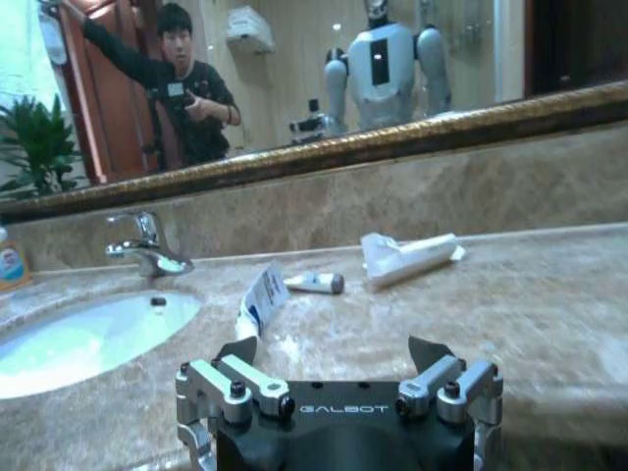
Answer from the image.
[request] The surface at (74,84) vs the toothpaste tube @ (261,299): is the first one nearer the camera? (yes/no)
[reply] No.
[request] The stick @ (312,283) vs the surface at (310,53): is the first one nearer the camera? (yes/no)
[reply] Yes.
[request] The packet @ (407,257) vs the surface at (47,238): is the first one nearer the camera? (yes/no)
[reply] Yes.
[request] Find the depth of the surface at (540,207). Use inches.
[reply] 22.5 inches.
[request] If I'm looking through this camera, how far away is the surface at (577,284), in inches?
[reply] 15.9 inches.
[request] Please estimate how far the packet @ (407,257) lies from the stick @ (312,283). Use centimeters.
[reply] 15.2 centimeters.
